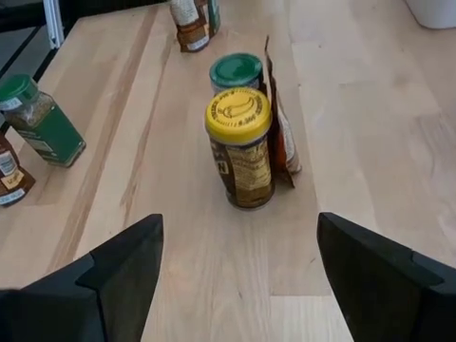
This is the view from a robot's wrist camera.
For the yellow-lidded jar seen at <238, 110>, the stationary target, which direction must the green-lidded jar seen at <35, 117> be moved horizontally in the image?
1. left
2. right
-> 2.
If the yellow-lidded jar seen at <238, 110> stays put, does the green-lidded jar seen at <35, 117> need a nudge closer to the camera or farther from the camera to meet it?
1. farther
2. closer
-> 2.
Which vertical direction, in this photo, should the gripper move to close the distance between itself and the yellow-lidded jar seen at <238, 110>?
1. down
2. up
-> 2.
